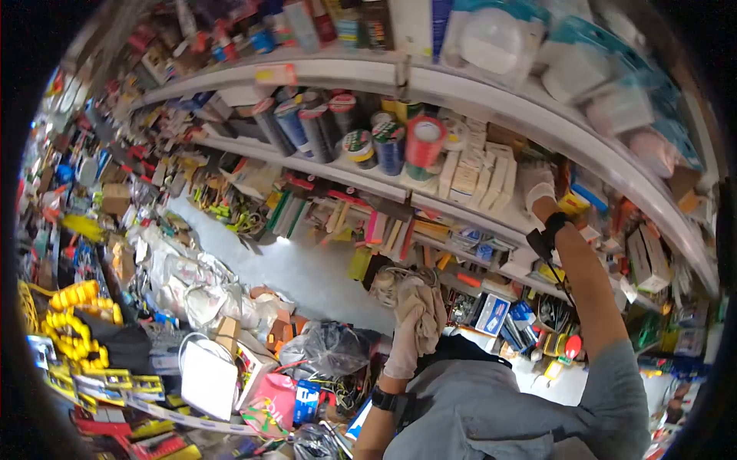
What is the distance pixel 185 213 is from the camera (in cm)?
179.7

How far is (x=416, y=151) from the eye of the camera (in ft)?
1.426

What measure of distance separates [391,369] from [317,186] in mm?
664

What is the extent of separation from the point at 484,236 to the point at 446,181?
1.170 ft

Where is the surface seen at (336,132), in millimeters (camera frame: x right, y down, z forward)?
(-93, -253, 523)

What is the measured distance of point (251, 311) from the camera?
1281mm

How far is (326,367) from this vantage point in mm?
888

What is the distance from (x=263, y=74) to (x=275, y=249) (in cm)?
134.6

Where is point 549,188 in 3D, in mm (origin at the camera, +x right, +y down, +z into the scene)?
(363, -102, 385)

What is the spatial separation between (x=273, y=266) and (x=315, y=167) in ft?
3.638

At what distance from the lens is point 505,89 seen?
0.198 meters

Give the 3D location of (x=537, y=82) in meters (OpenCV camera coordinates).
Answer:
(0.191, -0.182, 0.181)

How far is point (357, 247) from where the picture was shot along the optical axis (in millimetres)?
1255

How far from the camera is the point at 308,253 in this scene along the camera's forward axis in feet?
4.608

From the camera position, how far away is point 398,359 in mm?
375

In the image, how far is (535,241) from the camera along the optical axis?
0.380 meters
